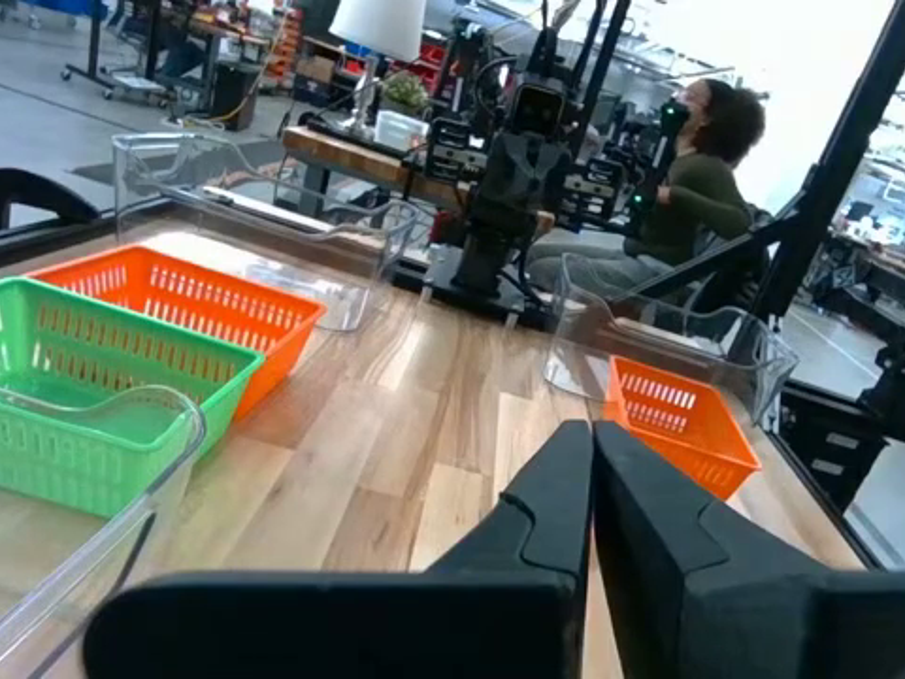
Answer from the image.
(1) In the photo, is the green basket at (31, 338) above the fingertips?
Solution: yes
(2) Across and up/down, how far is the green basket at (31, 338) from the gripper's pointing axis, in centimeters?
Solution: left by 30.7, down by 6.1
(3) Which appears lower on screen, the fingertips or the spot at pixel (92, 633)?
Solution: the spot at pixel (92, 633)
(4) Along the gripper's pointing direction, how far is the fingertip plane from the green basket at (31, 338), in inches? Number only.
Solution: 9.1
